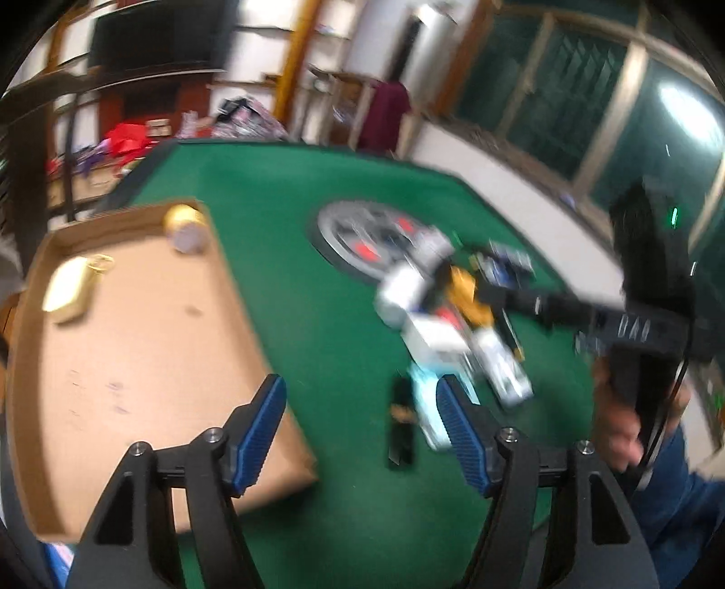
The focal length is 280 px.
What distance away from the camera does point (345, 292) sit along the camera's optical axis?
292 mm

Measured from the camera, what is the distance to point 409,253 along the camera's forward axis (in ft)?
1.244

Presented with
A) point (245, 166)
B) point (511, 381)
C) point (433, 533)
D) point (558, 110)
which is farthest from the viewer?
point (558, 110)

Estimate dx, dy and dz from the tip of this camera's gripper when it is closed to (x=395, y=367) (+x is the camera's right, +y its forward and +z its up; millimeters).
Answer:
(30, 112, -21)

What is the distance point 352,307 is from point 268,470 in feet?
0.571

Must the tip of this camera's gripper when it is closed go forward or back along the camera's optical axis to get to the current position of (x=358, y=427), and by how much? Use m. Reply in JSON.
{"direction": "forward", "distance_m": 0.065}

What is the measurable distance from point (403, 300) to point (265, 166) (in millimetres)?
406

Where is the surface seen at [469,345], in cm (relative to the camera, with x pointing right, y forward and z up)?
(10.4, 25.4, -3.9)

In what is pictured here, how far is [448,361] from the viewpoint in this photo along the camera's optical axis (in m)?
0.227

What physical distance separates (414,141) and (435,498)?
7.775 feet

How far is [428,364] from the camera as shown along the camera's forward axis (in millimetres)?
225

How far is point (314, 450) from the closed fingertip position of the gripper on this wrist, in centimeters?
8.5

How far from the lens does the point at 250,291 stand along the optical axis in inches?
10.03

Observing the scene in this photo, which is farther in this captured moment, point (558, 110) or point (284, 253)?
point (558, 110)

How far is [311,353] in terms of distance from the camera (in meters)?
0.229

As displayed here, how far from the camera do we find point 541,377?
0.287 m

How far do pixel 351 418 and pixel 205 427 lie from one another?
0.107m

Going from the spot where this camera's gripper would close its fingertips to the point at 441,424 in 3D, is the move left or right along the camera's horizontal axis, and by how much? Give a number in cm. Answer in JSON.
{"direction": "right", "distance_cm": 6.0}

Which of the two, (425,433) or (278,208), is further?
(278,208)

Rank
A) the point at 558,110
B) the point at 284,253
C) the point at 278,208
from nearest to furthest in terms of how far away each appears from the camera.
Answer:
the point at 284,253 → the point at 278,208 → the point at 558,110

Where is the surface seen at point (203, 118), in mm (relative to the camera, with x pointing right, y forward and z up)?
(-1196, 1498, 1413)

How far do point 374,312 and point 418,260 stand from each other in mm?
116

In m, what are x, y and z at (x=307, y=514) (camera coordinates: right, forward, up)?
(-0.035, 0.139, -0.134)

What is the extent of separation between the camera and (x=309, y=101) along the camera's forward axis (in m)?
1.059

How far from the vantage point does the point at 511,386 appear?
226 millimetres

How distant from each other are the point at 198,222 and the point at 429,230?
355mm

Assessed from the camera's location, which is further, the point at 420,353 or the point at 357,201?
the point at 357,201
